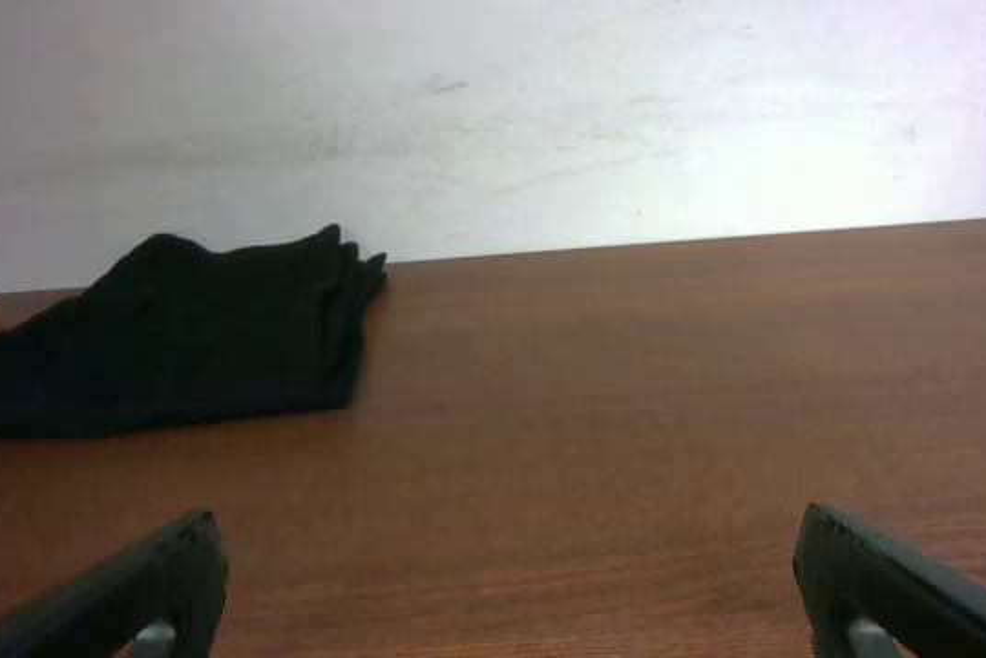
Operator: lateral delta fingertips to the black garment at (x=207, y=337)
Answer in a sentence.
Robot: The TCP must translate sideways to align with the black garment at (x=207, y=337), by 9.7 inches to the left.
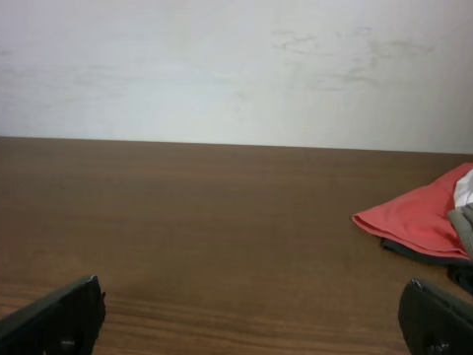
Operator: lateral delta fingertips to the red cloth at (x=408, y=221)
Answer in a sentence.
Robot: The TCP must translate sideways to align with the red cloth at (x=408, y=221), by 7.7 inches to the right.
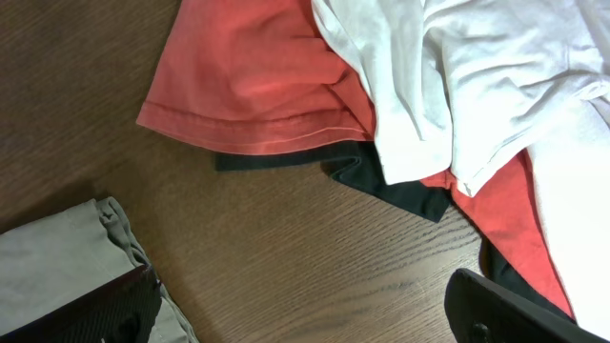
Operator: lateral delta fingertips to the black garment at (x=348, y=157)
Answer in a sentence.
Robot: The TCP must translate sideways to align with the black garment at (x=348, y=157), by 1.1 inches to the right.
